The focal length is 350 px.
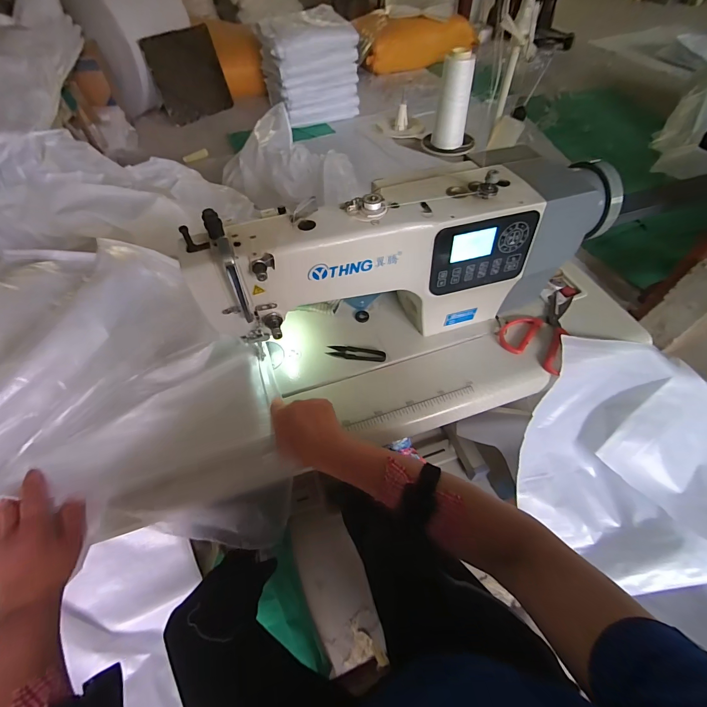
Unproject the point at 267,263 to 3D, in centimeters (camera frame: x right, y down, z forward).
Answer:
(-9.7, -10.2, 39.7)

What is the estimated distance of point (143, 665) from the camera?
28.86 inches

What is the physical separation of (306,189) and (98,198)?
90.0 cm

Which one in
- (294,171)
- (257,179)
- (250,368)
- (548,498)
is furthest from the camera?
(257,179)

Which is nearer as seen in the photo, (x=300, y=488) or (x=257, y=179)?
(x=300, y=488)

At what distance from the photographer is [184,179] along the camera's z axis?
4.832 feet

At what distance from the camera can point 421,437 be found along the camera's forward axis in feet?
4.190

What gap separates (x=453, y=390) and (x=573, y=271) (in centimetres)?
36.6

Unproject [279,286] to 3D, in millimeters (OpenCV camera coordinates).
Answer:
(-91, -83, 434)

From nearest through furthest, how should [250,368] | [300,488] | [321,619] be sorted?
[250,368] < [321,619] < [300,488]

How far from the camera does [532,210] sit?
45.4 centimetres

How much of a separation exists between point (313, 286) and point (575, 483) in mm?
617

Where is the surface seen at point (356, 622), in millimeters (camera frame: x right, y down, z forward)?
(7, 752, 981)

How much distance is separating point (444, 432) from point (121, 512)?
3.391 feet

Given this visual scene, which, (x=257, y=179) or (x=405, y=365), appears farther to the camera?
(x=257, y=179)

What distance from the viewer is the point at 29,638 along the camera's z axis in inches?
13.96

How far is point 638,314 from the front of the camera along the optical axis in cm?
150.1

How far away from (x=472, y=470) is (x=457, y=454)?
7.5 cm

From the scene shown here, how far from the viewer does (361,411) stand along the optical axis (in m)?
0.532

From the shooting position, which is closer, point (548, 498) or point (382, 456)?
point (382, 456)

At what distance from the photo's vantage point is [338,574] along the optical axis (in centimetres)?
103.1

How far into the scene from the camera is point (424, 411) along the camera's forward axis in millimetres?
531

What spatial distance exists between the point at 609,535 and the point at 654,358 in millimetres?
326
